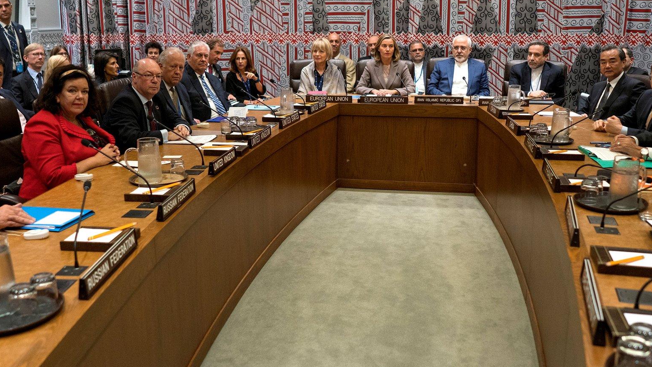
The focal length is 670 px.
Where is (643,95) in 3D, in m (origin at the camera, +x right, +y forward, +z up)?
(1.86, 4.03, 0.52)

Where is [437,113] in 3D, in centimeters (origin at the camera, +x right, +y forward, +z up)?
(79, 483, 50)

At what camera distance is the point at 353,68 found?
622cm

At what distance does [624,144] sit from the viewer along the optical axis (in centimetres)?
297

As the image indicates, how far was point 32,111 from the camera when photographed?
14.9ft

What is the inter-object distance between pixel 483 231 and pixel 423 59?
2.64 meters

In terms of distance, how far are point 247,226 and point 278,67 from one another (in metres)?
4.54

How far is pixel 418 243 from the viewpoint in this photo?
3865 millimetres

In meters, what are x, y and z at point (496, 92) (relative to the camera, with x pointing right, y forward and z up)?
(1.81, 7.24, 0.96)

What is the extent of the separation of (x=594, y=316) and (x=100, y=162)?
2021 mm

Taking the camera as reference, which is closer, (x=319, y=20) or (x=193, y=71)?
(x=193, y=71)

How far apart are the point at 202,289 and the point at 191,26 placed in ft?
18.1

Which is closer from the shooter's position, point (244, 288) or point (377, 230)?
point (244, 288)

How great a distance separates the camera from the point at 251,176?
10.2 feet

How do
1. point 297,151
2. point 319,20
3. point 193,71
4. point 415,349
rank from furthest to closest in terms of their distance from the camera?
point 319,20 → point 193,71 → point 297,151 → point 415,349

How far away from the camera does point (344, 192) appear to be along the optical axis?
502cm

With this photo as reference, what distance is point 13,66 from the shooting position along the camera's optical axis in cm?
570

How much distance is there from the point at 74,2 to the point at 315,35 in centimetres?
269

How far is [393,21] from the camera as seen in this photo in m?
7.10

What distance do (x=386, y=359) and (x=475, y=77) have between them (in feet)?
11.7

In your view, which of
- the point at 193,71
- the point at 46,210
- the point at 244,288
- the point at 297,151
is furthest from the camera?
the point at 193,71

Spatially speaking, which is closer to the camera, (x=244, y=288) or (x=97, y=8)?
(x=244, y=288)

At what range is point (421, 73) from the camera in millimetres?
6110
